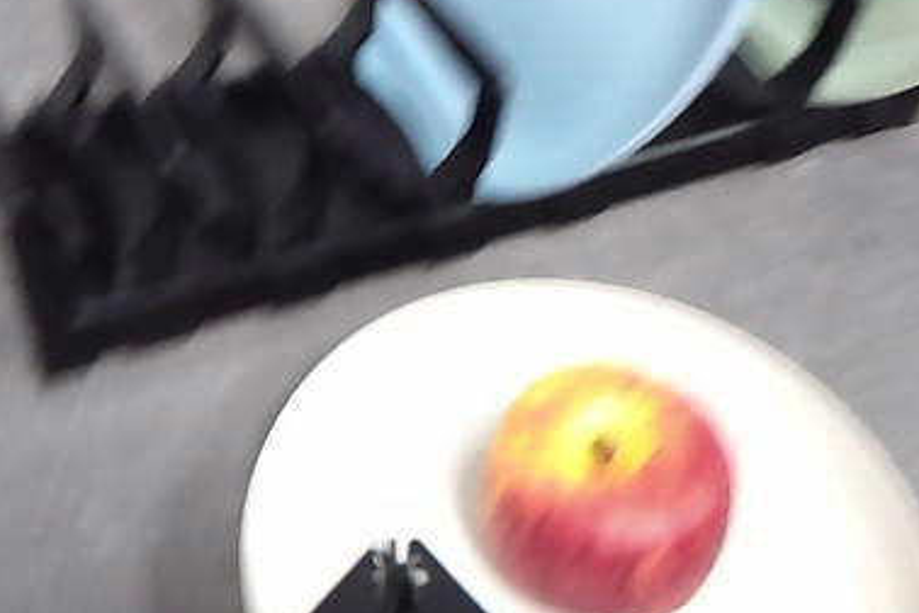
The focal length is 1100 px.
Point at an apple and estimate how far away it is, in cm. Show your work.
Pixel: (609, 473)
Edges: (492, 444), (720, 542)
Span in pixels = sqrt((720 - 492)^2 + (542 - 444)^2) = 248 px
True span: about 6.8 cm
Distance from the camera = focal length * true span / span in pixels = 1100 * 6.8 / 248 = 30.2 cm
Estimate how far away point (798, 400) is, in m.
0.367
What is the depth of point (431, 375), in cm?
37.5
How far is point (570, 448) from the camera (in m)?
0.307
